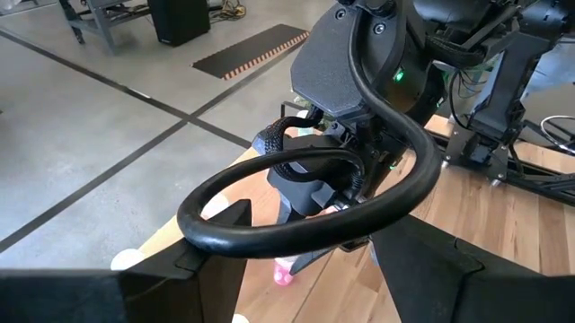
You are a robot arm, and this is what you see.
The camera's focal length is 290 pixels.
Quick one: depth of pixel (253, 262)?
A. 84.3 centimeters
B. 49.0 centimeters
B
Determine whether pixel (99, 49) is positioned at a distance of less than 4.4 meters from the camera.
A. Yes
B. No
A
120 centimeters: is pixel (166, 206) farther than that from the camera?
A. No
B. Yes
B
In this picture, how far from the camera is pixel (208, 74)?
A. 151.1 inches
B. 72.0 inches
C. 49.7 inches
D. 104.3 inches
D
